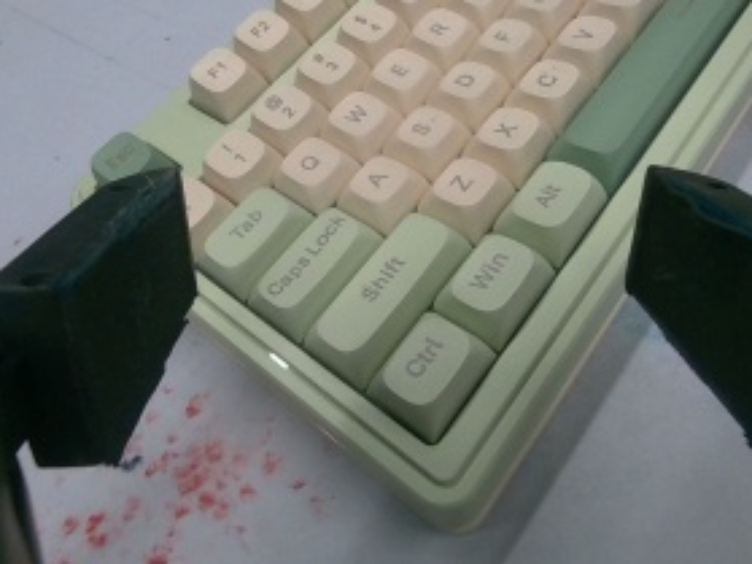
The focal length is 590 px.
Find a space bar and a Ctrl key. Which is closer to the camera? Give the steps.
Space bar: at (610, 130), depth ≈ 13.8 cm
Ctrl key: at (427, 379), depth ≈ 11.5 cm
Compare the depths: 11.5 < 13.8
Closer to the camera: Ctrl key
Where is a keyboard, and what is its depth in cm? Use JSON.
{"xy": [416, 130], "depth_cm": 15.0}
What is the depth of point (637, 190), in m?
0.136
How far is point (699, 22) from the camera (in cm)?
15.0
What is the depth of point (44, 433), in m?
0.072
